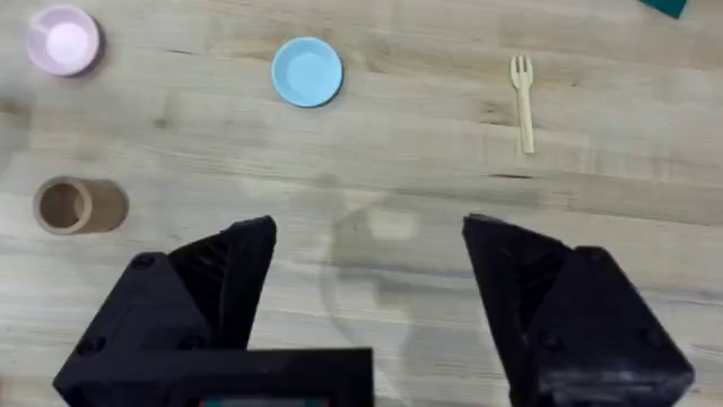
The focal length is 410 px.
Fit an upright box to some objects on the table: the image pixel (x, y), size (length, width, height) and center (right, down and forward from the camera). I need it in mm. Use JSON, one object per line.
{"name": "brown cardboard tube", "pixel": [63, 205], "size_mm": [64, 56, 58], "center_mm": [-288, 2, 437]}

